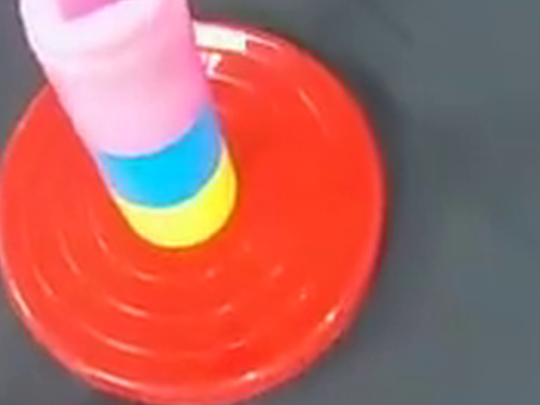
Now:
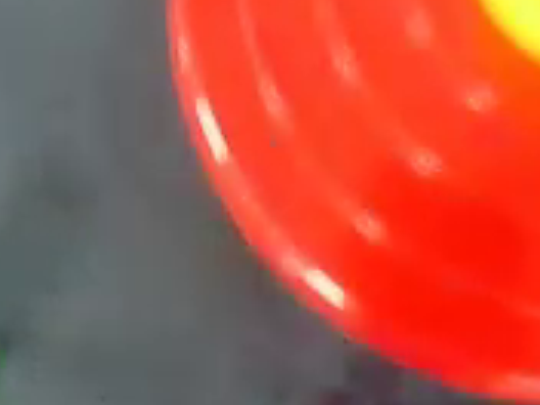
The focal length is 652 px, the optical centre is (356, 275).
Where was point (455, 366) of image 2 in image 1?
[136, 392]
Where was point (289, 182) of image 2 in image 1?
[57, 317]
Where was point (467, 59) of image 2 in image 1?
[127, 252]
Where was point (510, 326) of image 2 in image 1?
[158, 371]
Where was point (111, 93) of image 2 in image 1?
out of view
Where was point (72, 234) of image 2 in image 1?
out of view
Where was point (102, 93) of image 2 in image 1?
out of view
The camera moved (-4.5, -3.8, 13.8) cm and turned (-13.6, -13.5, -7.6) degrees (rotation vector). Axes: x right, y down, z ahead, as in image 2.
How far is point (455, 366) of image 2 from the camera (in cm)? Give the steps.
Match in image 1: (136, 392)
Lens distortion: too large to triangulate
Depth ≈ 11.3 cm
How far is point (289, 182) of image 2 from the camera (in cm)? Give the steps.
Match in image 1: (57, 317)
Lens distortion: too large to triangulate
Depth ≈ 11.4 cm
